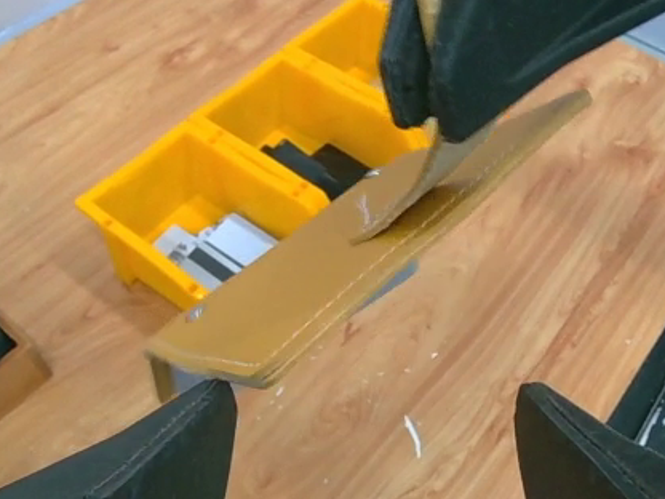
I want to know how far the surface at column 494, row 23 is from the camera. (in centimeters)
10.0 centimeters.
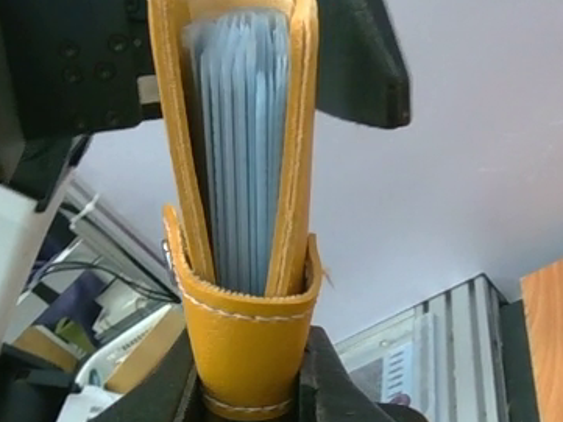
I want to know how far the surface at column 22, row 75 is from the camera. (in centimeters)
19.9 centimeters.
